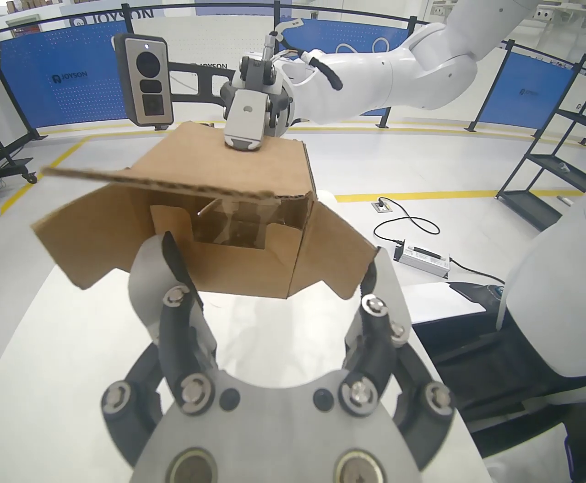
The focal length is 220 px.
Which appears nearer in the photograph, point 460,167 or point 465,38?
point 465,38

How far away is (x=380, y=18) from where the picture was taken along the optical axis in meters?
2.159

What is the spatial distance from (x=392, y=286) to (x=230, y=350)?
0.265 m

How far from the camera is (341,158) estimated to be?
2193 millimetres

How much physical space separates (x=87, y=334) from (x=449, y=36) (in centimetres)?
67.7

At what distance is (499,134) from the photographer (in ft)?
9.443

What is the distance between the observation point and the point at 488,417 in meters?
0.511

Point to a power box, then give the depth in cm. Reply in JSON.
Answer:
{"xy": [422, 259], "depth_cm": 115.4}

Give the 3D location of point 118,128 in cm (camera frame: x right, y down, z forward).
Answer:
(-196.0, -142.9, 254.9)

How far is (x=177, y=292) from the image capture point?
0.282 ft

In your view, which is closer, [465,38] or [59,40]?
[465,38]

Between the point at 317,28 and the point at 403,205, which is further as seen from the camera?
the point at 317,28

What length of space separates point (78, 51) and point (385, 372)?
343.3cm

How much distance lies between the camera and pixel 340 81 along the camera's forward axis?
0.225 meters

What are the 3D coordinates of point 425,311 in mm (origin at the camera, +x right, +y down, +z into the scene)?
(426, 193, 625)

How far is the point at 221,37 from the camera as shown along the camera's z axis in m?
2.080

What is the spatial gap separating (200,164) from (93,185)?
7.321ft

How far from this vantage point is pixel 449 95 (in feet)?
1.064
